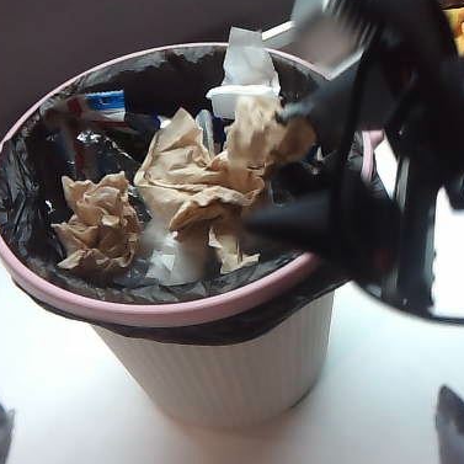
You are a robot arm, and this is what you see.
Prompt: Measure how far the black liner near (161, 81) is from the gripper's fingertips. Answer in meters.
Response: 0.38 m.

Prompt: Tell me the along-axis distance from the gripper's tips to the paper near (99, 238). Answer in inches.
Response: 8 in.

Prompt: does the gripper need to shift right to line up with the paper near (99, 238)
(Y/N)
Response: N.

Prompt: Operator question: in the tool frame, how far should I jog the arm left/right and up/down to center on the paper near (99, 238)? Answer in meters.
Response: 0.09 m to the left, 0.10 m down.

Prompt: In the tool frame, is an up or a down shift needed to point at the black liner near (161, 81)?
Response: Down.

